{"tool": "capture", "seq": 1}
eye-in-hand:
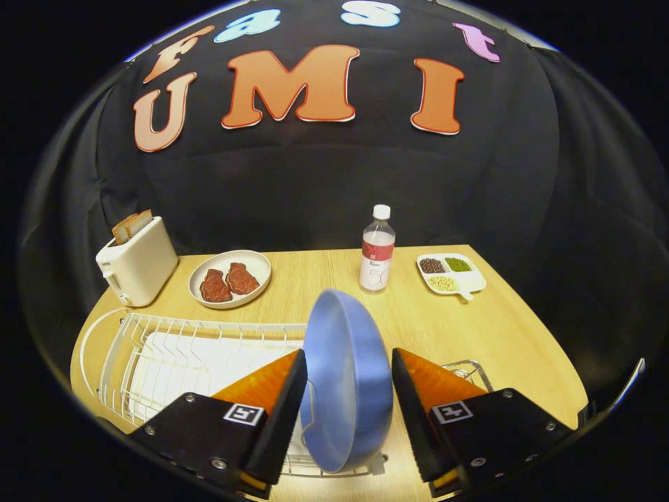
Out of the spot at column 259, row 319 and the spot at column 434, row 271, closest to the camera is the spot at column 259, row 319.
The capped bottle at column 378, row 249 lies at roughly 38.0cm from the camera.
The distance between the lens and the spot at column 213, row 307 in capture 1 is 37.9cm.
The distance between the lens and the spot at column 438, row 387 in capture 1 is 8.3cm.
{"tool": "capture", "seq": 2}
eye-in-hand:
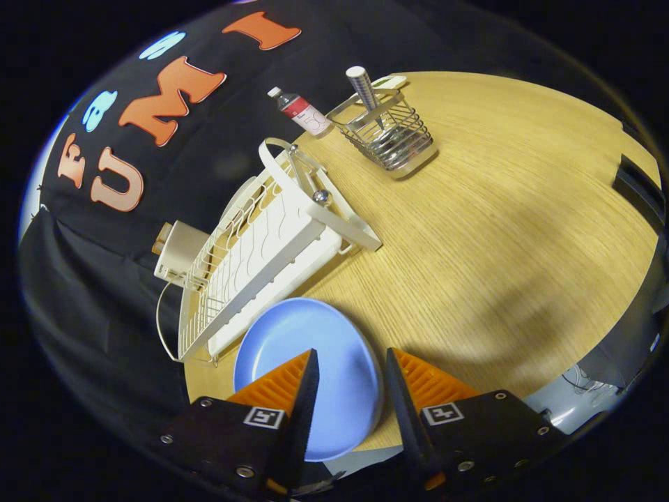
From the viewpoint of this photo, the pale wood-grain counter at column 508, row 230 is 14.2cm away.
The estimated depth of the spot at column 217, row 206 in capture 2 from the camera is 76.1cm.
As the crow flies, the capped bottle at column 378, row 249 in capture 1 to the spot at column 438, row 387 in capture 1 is 30.8cm.
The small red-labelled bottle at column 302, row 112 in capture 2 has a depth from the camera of 39.6cm.
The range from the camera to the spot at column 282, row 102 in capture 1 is 42.2cm.
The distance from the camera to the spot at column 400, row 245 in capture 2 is 21.0cm.
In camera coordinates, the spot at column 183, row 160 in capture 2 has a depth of 58.0cm.
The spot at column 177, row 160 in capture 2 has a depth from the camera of 57.1cm.
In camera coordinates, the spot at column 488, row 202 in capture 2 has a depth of 16.4cm.
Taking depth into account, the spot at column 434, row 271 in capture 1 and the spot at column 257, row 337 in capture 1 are 39.4cm apart.
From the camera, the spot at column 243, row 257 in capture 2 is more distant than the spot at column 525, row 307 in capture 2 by 31.0cm.
